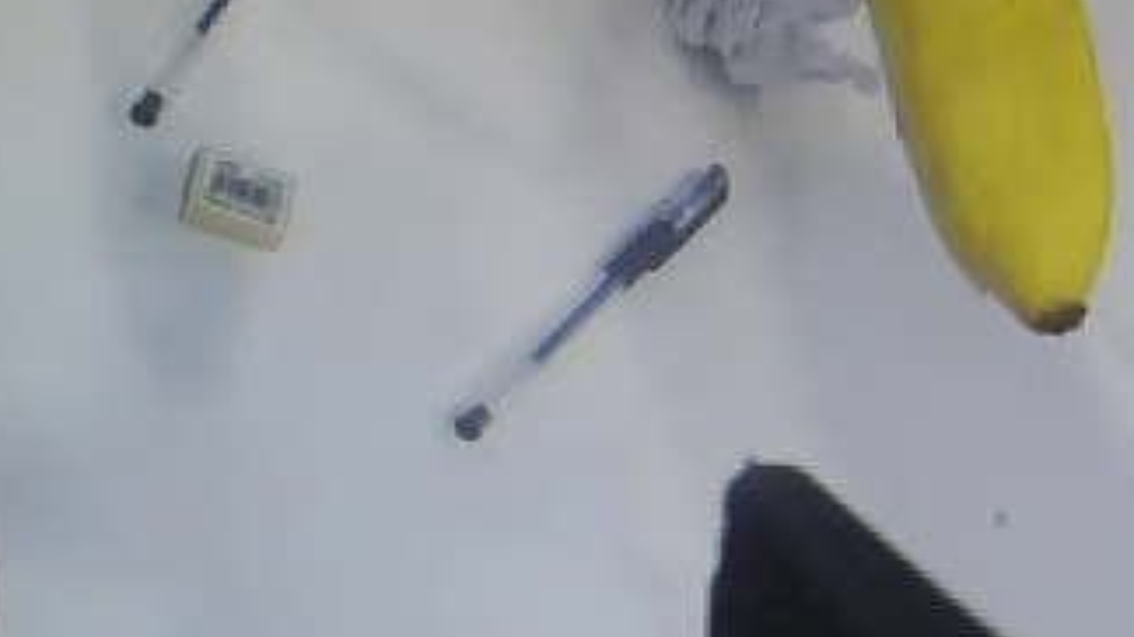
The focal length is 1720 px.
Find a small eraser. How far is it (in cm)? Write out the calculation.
Pixel: (239, 197)
Edges: (185, 180), (292, 216)
Size in pixels = sqrt((292 - 185)**2 + (216 - 180)**2) = 113 px
True size ~ 3.3 cm
Depth = focal length * true size / size in pixels = 1720 * 3.3 / 113 = 50.2 cm
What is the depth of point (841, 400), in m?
0.578
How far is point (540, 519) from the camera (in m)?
0.511
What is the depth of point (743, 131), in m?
0.619
